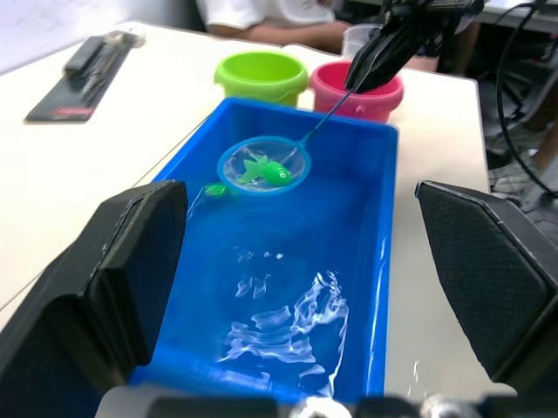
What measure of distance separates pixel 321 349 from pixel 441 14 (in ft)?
0.914

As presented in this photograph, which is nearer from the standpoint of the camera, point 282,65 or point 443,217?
point 443,217

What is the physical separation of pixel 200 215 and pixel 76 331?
0.899ft

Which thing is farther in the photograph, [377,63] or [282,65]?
[282,65]

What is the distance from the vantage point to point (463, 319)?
0.076m

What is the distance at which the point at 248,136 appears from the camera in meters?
0.387

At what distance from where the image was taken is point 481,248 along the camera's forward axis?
6.9cm

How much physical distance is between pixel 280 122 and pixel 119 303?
319 mm

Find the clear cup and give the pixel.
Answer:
(360,38)

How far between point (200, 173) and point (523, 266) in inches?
11.39

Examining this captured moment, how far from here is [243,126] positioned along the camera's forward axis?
0.381 meters

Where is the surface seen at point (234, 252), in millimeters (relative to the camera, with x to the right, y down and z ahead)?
(-38, 38, 301)

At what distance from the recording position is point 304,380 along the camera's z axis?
0.226m

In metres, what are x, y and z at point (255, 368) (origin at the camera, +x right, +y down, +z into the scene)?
(-0.015, 0.109, 0.232)

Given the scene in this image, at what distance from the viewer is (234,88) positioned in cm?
39.0

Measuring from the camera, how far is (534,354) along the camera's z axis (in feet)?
0.195

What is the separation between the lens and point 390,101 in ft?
1.124

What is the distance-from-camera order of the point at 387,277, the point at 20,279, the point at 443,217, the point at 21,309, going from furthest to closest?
the point at 20,279, the point at 387,277, the point at 443,217, the point at 21,309
